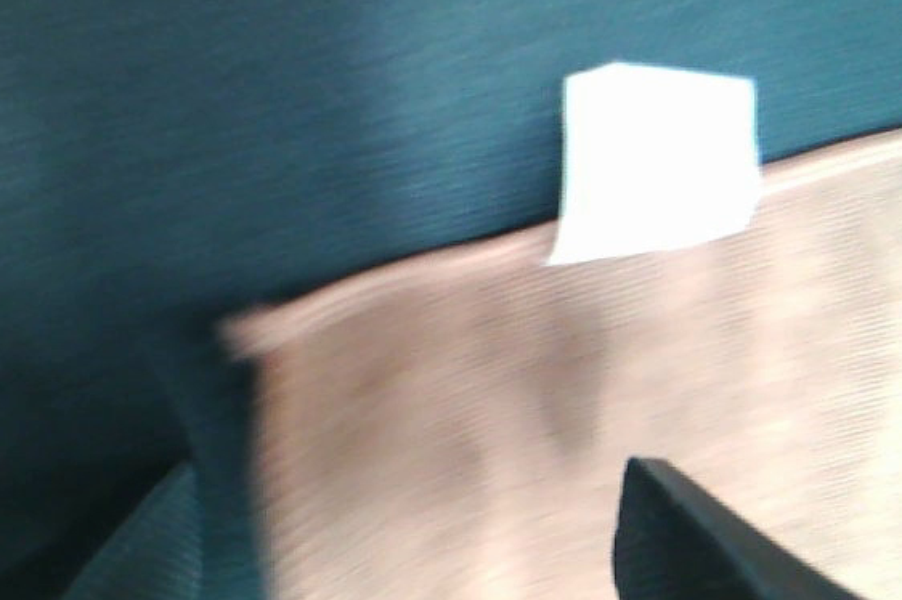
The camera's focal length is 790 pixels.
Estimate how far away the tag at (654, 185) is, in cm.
12.7
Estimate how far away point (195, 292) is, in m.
0.113
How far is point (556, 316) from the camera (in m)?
0.131
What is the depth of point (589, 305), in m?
0.133
